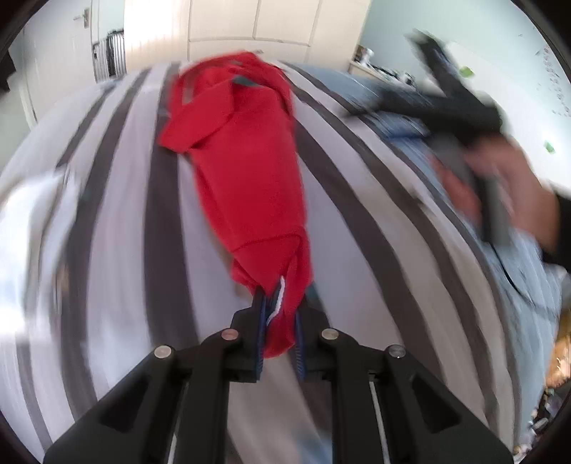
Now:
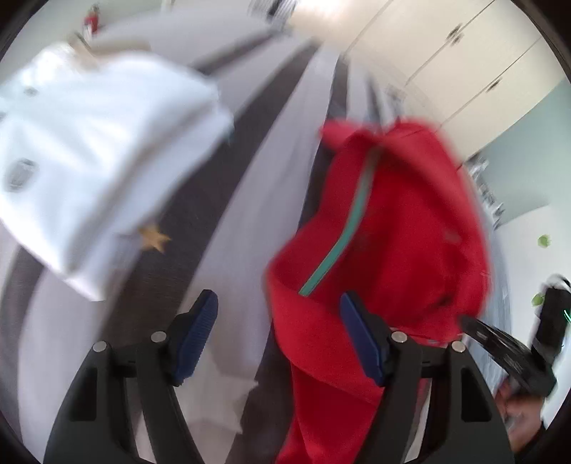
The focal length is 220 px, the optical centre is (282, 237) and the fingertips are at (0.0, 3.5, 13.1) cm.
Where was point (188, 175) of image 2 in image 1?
[67, 235]
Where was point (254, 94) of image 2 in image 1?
[96, 150]
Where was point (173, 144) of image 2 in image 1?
[51, 227]
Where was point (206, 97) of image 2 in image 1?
[56, 185]
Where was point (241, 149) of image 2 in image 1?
[93, 195]
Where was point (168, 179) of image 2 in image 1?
[58, 244]
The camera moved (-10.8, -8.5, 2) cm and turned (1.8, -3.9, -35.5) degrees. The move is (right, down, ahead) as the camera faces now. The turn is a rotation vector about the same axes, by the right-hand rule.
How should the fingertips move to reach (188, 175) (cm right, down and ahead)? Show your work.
In image 1: (67, 235)
Lens distortion: too large to triangulate
Depth ≈ 15.5 cm
Right of the camera ≈ -7.3 cm
Down from the camera ≈ -4.8 cm
From the fingertips = (right, down, depth) - fingertips = (-7.3, -4.8, 15.5) - (0.0, 3.5, 13.1) = (-7.3, -8.3, 2.4) cm
Between the fingers? no
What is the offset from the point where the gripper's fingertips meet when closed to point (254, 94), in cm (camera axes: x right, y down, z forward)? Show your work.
In image 1: (96, 150)
Lens distortion: too large to triangulate
Depth ≈ 22.5 cm
Right of the camera ≈ -3.3 cm
Down from the camera ≈ -17.4 cm
From the fingertips = (right, down, depth) - fingertips = (-3.3, -17.4, 22.5) - (0.0, 3.5, 13.1) = (-3.3, -20.9, 9.4) cm
Between the fingers? no
